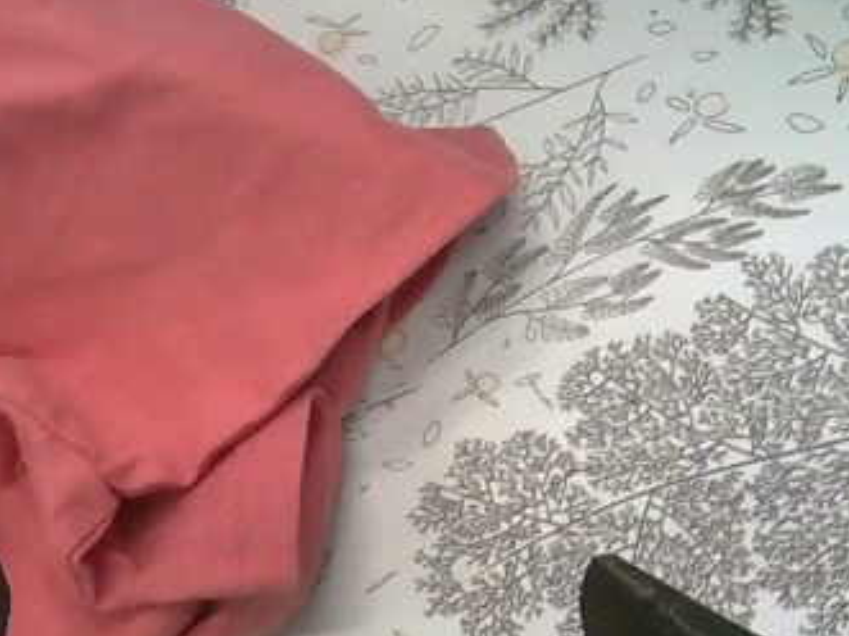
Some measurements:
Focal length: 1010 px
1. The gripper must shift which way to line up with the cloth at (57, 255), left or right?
Left.
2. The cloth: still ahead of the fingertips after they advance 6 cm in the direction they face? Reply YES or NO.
YES.
